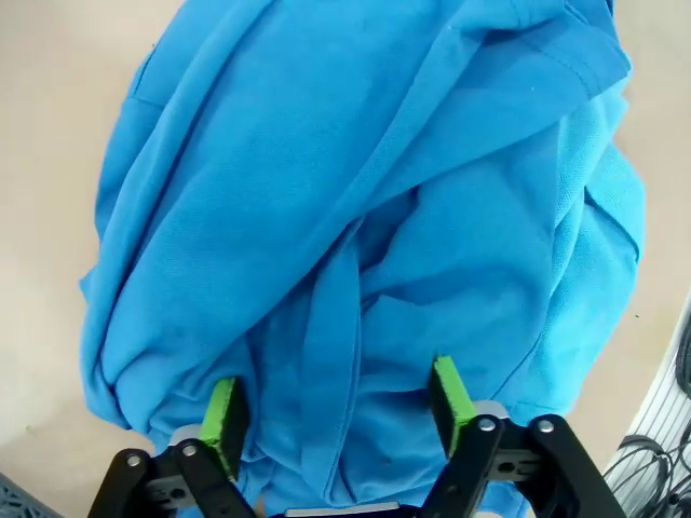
Query: How much larger is the depth of the point at column 472, row 204 than that of the point at column 178, row 479, in cm?
Result: 5.1 cm
Query: What's the camera's distance to the point at column 300, row 155, in cm?
Result: 12.2 cm
Query: What depth would a depth sensor at the camera report for the point at column 307, row 330, in cm?
Result: 13.0 cm
Query: Is the point at column 95, row 59 less than 11 cm from the camera? Reply YES or NO.
Result: NO
Query: At what distance from the camera does the point at column 255, row 127 appear, in cm?
Result: 12.0 cm
Query: From the camera, how far is the point at column 434, row 176, in cm?
Result: 13.5 cm
Query: So how far is the point at column 434, row 176 from the point at column 472, row 204, in cm?
Result: 1.8 cm
Query: Distance, the point at column 307, row 330 to the point at column 178, row 479, in cm?
Result: 6.4 cm
